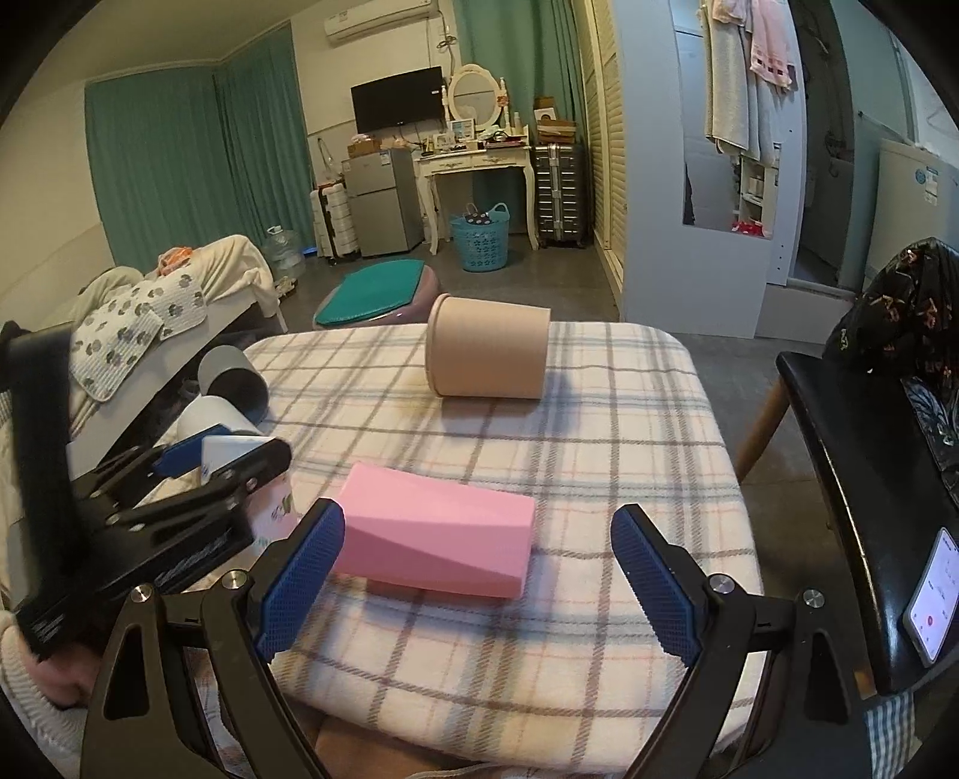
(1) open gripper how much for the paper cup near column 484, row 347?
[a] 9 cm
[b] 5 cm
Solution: a
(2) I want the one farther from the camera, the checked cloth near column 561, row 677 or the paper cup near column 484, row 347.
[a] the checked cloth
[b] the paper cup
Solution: b
